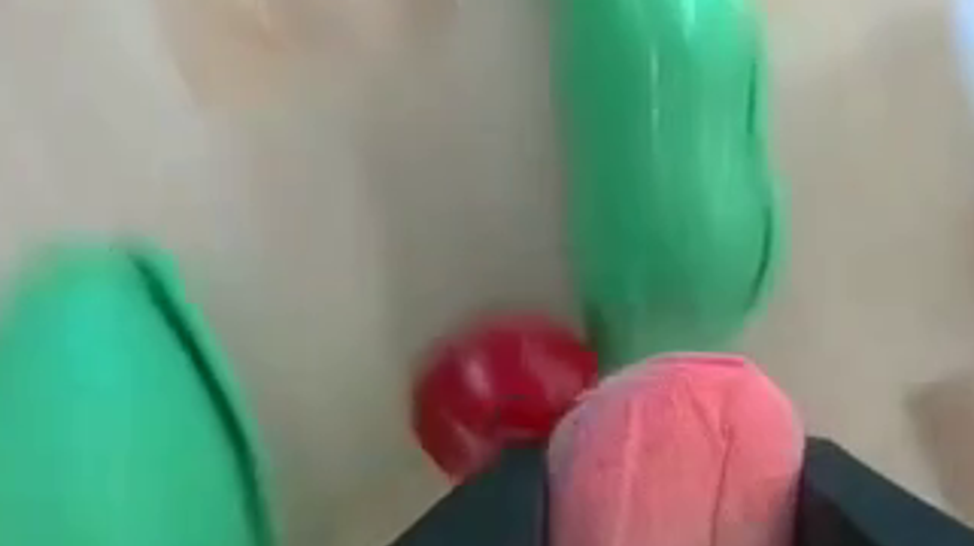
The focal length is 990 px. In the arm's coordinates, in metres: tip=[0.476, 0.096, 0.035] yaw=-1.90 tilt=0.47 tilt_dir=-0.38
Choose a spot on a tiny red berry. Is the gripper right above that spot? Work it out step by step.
Tiny red berry: at (502, 389)
Spot straight below the gripper: (691, 485)
Gap right in the picture ≈ -0.023 m
Gap up in the picture ≈ 0.012 m
Picture right, in the arm's axes = (cos(yaw), sin(yaw)) = (cos(-1.90), sin(-1.90)) = (-0.323, -0.946)
Picture up, in the arm's axes = (-sin(yaw), cos(yaw)) = (0.946, -0.323)
Move = gap right * picture right + gap up * picture up = -0.023 * (-0.323, -0.946) + 0.012 * (0.946, -0.323) = (0.019, 0.018) m
Target = tip + move = (0.476, 0.096) + (0.019, 0.018) = (0.495, 0.114) m
Length of the move = sqrt(0.019^2 + 0.018^2) = 0.026 m
Lined up (within 0.02 m)? 0.026 >= 0.02, so no
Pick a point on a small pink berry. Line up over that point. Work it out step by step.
Small pink berry: at (666, 498)
Spot straight below the gripper: (691, 485)
Gap right in the picture ≈ -0.004 m
Gap up in the picture ≈ 0.001 m
Picture right, in the arm's axes = (cos(yaw), sin(yaw)) = (cos(-1.90), sin(-1.90)) = (-0.323, -0.946)
Picture up, in the arm's axes = (-sin(yaw), cos(yaw)) = (0.946, -0.323)
Move = gap right * picture right + gap up * picture up = -0.004 * (-0.323, -0.946) + 0.001 * (0.946, -0.323) = (0.002, 0.003) m
Target = tip + move = (0.476, 0.096) + (0.002, 0.003) = (0.478, 0.099) m
Length of the move = sqrt(0.002^2 + 0.003^2) = 0.004 m
Lined up before moving (within 0.02 m)? 0.004 < 0.02, so yes
